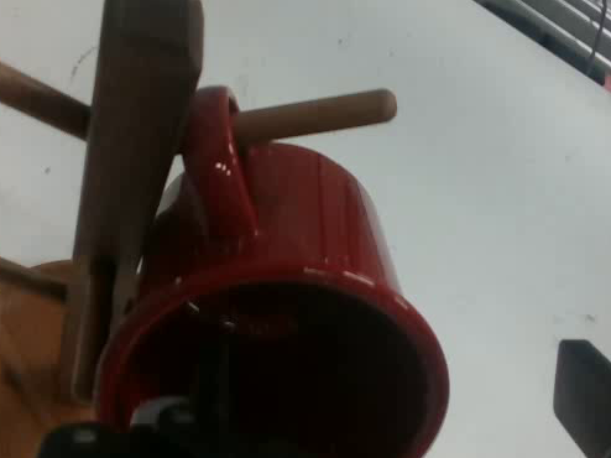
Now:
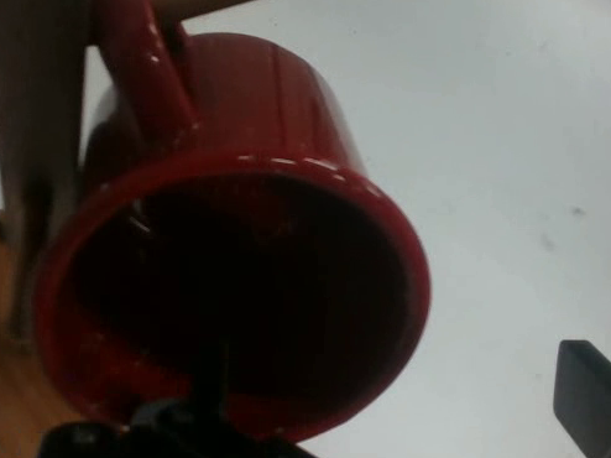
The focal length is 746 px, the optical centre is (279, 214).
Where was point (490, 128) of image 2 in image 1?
[510, 228]
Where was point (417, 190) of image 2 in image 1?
[436, 281]
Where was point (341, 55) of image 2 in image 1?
[376, 146]
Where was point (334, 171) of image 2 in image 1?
[372, 286]
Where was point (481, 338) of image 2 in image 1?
[487, 432]
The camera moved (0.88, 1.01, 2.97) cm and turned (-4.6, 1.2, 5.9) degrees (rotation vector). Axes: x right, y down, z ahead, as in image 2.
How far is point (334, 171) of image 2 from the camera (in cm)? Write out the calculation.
Match in image 1: (372, 286)
Lens distortion: small
With the camera's turn undone = (372, 286) rotated by (4.6, -1.2, -5.9) degrees = (360, 217)
Disparity in y = 217 - 171 = 46 px
Pixels from centre = 217 - 214 = 3 px
Depth = (focal length * move down - pixels from centre * move ahead) / disparity = (746 * 1.01 - 3 * 2.97) / 46 = (753.46 - 8.91) / 46 = 744.55 / 46 = 16.2 cm
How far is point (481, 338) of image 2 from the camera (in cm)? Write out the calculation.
Match in image 1: (487, 432)
Lens distortion: small
With the camera's turn undone = (487, 432) rotated by (4.6, -1.2, -5.9) degrees = (484, 346)
Disparity in y = 346 - 338 = 8 px, too small to triangulate
Depth ~ 46.7 cm
